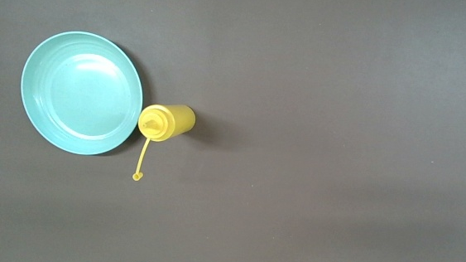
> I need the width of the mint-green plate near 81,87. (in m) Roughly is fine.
0.20 m
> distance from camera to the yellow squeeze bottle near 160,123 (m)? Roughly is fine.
0.41 m
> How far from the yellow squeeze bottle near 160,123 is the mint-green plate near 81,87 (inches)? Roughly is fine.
9 in
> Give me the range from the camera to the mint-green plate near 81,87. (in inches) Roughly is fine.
21 in
